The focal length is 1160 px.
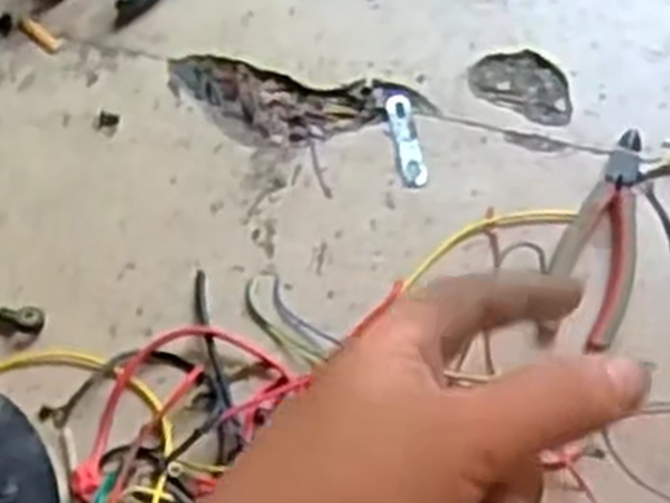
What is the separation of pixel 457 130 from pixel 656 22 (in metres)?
0.16

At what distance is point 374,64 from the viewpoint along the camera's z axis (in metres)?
0.80

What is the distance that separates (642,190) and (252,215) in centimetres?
25.6

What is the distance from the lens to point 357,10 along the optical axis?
0.81 metres

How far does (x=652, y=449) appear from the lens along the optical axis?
692 mm

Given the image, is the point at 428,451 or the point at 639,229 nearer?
the point at 428,451

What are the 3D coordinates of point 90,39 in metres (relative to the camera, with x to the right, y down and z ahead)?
(-0.163, -0.141, 0.808)

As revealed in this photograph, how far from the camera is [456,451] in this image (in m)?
0.26

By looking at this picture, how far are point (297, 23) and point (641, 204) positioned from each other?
264 mm

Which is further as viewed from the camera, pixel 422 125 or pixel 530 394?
pixel 422 125

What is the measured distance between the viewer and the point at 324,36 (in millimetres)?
807

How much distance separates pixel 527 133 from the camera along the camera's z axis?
2.537ft

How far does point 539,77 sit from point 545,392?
0.55 meters

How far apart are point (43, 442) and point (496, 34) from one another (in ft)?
1.31

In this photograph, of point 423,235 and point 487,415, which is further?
point 423,235

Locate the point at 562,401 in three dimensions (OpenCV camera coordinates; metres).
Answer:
(0.055, 0.036, 0.272)

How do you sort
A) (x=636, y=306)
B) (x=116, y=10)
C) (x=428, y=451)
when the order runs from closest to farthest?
1. (x=428, y=451)
2. (x=636, y=306)
3. (x=116, y=10)

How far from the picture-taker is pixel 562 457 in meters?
0.69

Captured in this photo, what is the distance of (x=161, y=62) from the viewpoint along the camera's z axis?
0.80m

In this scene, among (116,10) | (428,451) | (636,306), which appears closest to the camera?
(428,451)

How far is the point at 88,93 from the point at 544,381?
581 mm

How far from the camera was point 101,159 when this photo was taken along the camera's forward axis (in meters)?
0.78

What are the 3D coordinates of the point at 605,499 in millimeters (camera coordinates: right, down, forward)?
(163, 149, 676)
